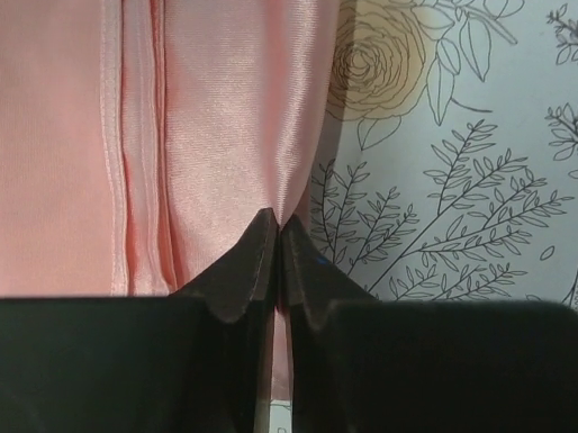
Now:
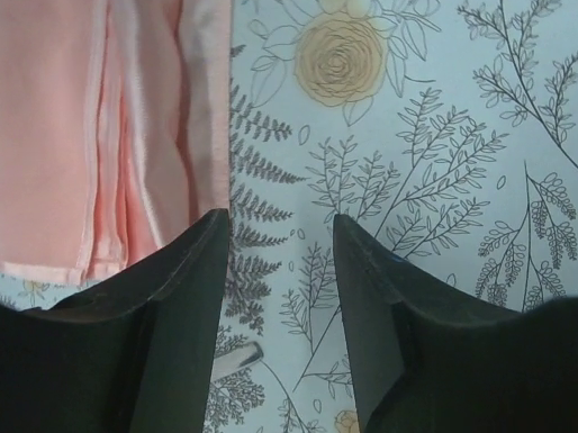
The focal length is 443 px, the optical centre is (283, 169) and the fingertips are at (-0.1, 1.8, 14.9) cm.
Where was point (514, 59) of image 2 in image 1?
out of view
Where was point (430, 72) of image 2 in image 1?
[487, 99]
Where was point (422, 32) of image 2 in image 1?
[488, 40]
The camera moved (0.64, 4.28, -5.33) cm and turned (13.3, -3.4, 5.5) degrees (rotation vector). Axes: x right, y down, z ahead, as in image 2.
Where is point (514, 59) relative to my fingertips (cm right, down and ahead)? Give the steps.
In image 1: out of view, so can't triangulate
Depth ≈ 16.9 cm
Right of the camera = (x − centre x) × depth / focal length = (514 − 283) × 16.9 / 443 = 8.8 cm
Down from the camera = (y − centre y) × depth / focal length = (59 − 169) × 16.9 / 443 = -4.2 cm
Offset = (right, down, depth) − fingertips = (8.8, -4.2, 16.9) − (-0.1, 1.8, 14.9) = (8.9, -6.0, 2.0) cm
Between the fingers? no
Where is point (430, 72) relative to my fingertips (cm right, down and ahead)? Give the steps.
In image 1: (487, 99)
Lens distortion: small
Corrected for the turn = (487, 99) rotated by (-13.3, 3.4, -5.5) degrees = (514, 181)
Shift in y = 181 − 72 = 109 px
Pixels from centre = 181 − 169 = 12 px
Depth = (focal length × move down − pixels from centre × move ahead) / shift = (443 × 4.28 − 12 × (-5.33)) / 109 = (1896.04 − (-63.96)) / 109 = 1960 / 109 = 18.0 cm
Right of the camera = (x − centre x) × depth / focal length = (430 − 283) × 18.0 / 443 = 6.0 cm
Down from the camera = (y − centre y) × depth / focal length = (72 − 169) × 18.0 / 443 = -3.9 cm
Offset = (right, down, depth) − fingertips = (6.0, -3.9, 18.0) − (-0.1, 1.8, 14.9) = (6.1, -5.7, 3.1) cm
Between the fingers? no
